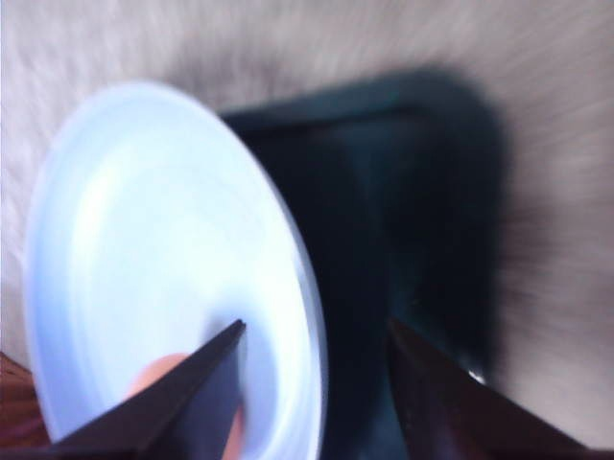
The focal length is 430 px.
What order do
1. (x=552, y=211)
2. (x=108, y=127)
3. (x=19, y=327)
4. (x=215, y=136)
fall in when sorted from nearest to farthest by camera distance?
(x=552, y=211) → (x=215, y=136) → (x=108, y=127) → (x=19, y=327)

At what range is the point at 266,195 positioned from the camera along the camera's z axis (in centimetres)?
14.6

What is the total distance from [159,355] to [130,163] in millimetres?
90

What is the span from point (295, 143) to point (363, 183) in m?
0.03

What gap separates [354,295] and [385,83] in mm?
67

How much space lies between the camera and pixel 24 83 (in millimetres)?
290

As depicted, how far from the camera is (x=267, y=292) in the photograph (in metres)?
0.16

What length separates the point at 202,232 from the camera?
18.0 cm

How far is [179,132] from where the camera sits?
165mm

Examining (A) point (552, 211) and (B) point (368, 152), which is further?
(B) point (368, 152)

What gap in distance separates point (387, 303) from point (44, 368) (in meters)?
0.21

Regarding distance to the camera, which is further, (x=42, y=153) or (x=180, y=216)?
(x=42, y=153)

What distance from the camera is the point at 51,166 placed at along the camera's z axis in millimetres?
207

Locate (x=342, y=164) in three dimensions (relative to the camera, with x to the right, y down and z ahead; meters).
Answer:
(0.009, -0.021, 0.143)

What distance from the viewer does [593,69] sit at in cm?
10.3

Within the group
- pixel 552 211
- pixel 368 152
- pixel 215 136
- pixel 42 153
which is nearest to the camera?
pixel 552 211

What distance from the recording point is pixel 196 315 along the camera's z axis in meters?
0.19

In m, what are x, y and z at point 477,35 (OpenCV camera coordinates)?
(0.043, -0.052, 0.117)

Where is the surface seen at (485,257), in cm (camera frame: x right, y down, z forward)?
(4.6, 0.8, 11.8)

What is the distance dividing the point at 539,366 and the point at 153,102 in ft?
0.50

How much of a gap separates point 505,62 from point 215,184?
0.11m

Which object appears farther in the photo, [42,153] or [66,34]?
[42,153]

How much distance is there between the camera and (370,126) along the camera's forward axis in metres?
0.13
